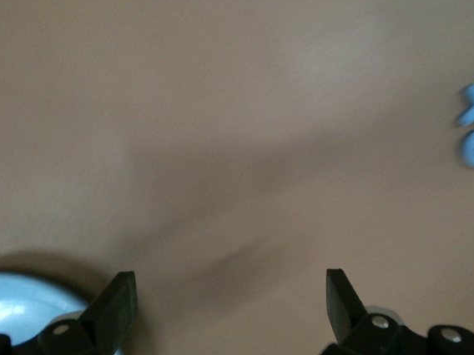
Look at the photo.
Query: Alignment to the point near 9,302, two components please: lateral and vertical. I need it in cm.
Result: 18.2cm to the left and 6.6cm down
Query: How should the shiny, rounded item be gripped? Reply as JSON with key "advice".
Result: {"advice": "Grip it gently but securely by the edge, as its smooth surface may slip."}
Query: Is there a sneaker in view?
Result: No, there isn't one.
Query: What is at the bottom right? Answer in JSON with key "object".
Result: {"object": "black gripper finger with metal screws"}
